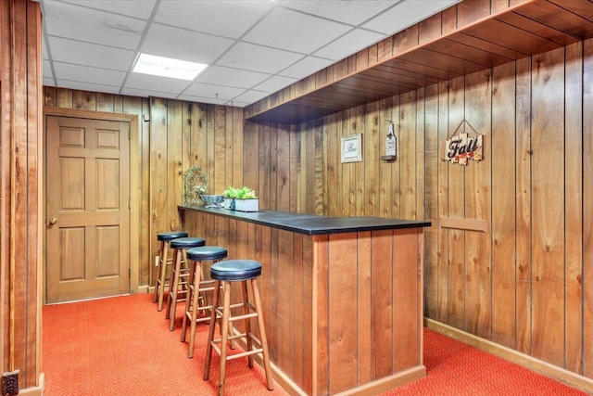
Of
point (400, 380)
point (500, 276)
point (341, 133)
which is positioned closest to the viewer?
point (400, 380)

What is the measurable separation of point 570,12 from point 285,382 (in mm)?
2716

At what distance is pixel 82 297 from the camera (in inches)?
175

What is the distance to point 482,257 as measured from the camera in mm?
3045

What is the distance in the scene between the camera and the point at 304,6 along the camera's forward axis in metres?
2.37

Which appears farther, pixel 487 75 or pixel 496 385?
pixel 487 75

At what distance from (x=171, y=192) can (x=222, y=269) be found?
2.83m

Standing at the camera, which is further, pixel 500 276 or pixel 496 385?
pixel 500 276

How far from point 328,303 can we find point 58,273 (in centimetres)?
365

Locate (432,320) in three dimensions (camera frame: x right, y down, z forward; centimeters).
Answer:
(127, 115, 349)

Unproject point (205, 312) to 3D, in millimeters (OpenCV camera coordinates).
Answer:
(-931, 1172, 3803)

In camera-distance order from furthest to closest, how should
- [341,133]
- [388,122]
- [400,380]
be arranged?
1. [341,133]
2. [388,122]
3. [400,380]

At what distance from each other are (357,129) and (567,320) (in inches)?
108

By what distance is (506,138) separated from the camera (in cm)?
285

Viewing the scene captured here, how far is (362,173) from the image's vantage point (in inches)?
170

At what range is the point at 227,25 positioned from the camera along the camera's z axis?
2662 millimetres

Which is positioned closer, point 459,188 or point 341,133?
point 459,188

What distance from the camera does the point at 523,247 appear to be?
2.74 meters

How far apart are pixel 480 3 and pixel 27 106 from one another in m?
2.74

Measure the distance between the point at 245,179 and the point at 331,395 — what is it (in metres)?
3.63

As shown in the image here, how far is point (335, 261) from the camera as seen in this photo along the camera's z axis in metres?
2.21

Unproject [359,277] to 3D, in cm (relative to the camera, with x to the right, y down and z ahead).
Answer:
(39, 49, 230)

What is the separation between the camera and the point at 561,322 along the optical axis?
2527 mm
